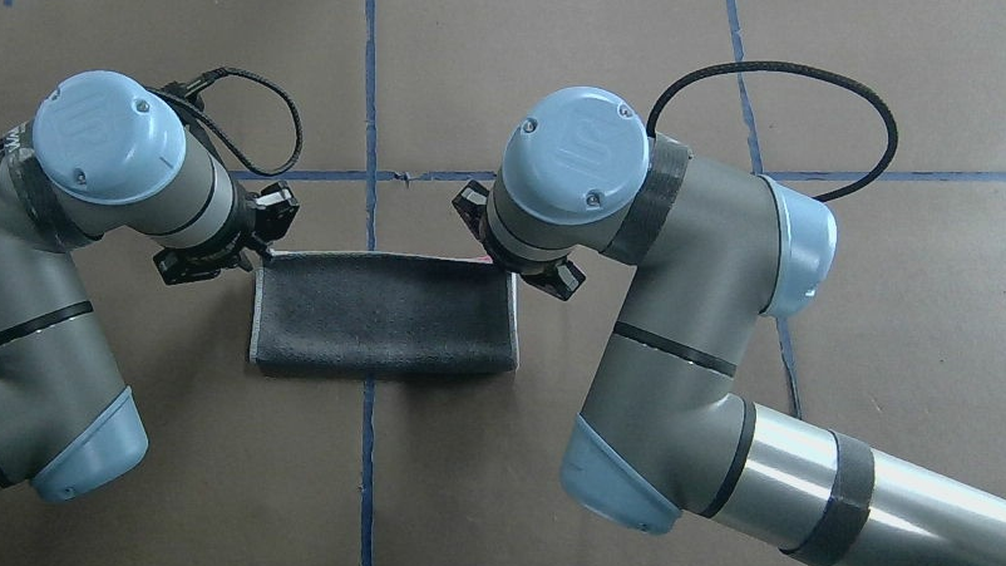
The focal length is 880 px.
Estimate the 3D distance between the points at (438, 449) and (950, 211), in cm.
57.8
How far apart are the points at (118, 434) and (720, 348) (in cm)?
36.5
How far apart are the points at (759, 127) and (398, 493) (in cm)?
53.7
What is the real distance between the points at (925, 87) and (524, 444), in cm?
59.0
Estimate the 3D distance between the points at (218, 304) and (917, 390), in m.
0.667
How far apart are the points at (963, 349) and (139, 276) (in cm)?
79.4
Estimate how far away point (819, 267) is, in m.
0.495
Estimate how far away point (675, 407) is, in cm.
49.9
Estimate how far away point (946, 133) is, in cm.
92.2
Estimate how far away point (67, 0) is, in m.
0.969
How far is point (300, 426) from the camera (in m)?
0.807
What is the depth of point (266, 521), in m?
0.777
